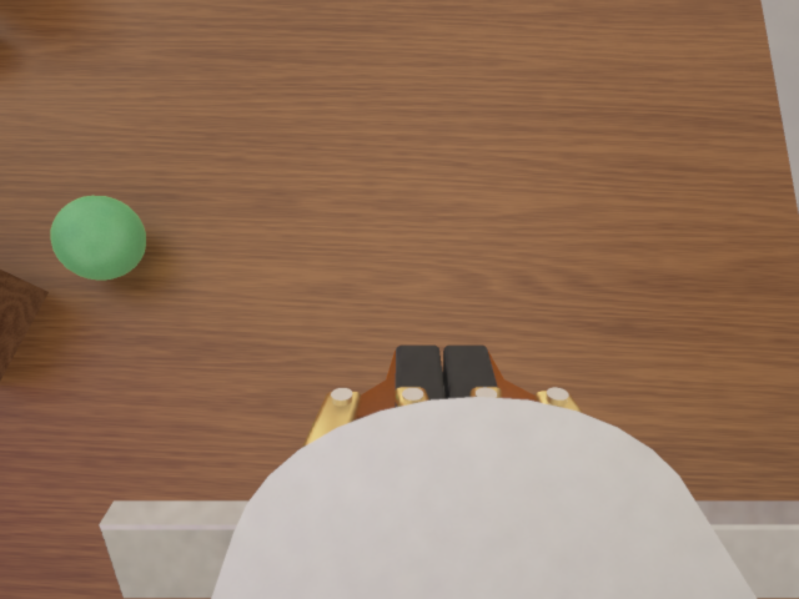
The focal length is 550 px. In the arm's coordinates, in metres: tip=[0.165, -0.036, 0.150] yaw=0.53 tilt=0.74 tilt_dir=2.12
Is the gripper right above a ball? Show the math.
Ball: pixel (98, 237)
Going straight down, the gripper lands at: (428, 414)
Gap right in the image ~ -0.145 m
Gap up in the image ~ 0.075 m
Image right, in the arm's axes = (cos(yaw), sin(yaw)) = (cos(0.53), sin(0.53)) = (0.863, 0.506)
Image up, in the arm's axes = (-sin(yaw), cos(yaw)) = (-0.506, 0.863)
Move = gap right * image right + gap up * image up = -0.145 * (0.863, 0.506) + 0.075 * (-0.506, 0.863) = (-0.163, -0.009) m
New position = tip + move = (0.165, -0.036) + (-0.163, -0.009) = (0.002, -0.045) m
Distance to move = sqrt((-0.163)**2 + (-0.009)**2) = 0.163 m
Lined up (within 0.02 m)? 0.163 >= 0.02, so no
